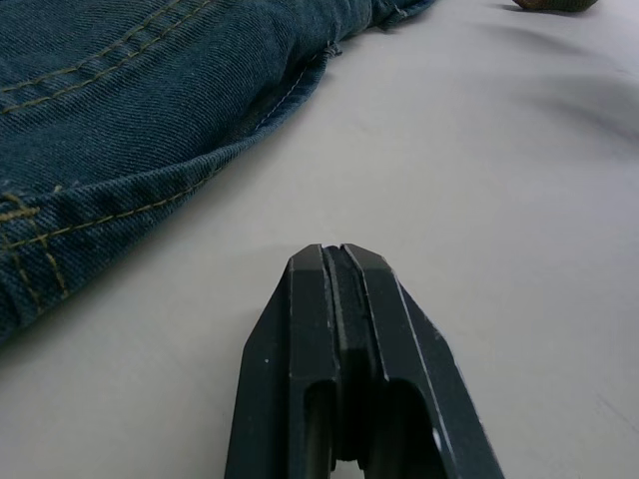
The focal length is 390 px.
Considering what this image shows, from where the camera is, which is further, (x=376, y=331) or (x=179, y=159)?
(x=179, y=159)

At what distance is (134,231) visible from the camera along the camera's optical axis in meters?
0.094

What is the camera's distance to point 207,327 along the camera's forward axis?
9.9 centimetres

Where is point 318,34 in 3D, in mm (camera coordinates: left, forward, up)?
(0, 177, 93)

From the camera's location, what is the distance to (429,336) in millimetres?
62

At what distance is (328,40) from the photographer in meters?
0.191

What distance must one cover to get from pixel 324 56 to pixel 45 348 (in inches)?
6.51

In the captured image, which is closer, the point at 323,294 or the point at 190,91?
the point at 323,294

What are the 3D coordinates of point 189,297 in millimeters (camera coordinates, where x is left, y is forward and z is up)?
(34, 103, -15)

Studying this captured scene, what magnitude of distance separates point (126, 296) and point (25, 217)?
32 mm

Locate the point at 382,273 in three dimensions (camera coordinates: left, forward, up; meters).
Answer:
(-0.012, 0.071, -0.006)

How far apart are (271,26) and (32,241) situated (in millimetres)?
111

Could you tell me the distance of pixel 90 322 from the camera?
9.5 centimetres

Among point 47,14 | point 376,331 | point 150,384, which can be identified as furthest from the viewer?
point 47,14

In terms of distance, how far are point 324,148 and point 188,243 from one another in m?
0.069

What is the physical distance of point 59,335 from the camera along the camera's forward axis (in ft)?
0.301

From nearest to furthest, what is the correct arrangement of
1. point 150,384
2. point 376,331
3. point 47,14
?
1. point 376,331
2. point 150,384
3. point 47,14

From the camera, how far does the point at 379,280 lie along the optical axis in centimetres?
6.9

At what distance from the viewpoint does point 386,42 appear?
0.238m

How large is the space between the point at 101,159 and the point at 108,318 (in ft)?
0.129

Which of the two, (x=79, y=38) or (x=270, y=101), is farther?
(x=270, y=101)

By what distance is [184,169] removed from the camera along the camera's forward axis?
0.103 meters

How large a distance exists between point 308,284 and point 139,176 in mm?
53
